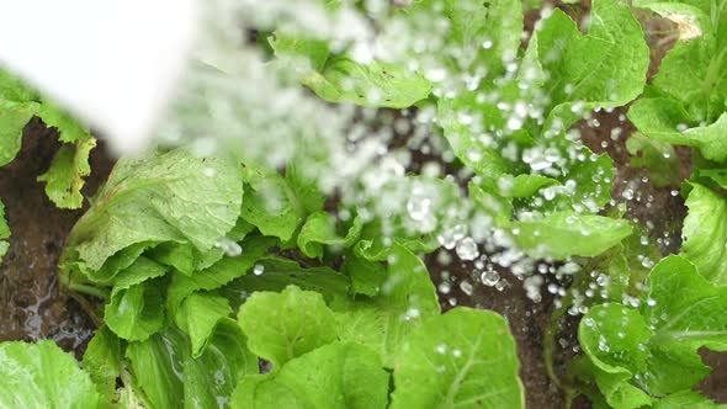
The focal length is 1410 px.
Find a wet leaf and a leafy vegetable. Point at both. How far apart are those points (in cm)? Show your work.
Wet leaf: pixel (286, 324), depth: about 100.5 cm
Leafy vegetable: pixel (155, 197), depth: about 106.8 cm
Offset in the image plane: about 13.7 cm
Depth offset = 106.8 - 100.5 = 6.3 cm
Total distance = sqrt(offset in the image plane^2 + depth offset^2) = sqrt(13.7^2 + 6.3^2) = 15.1 cm
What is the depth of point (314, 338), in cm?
102.4
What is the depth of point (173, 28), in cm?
121.5
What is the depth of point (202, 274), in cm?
108.6
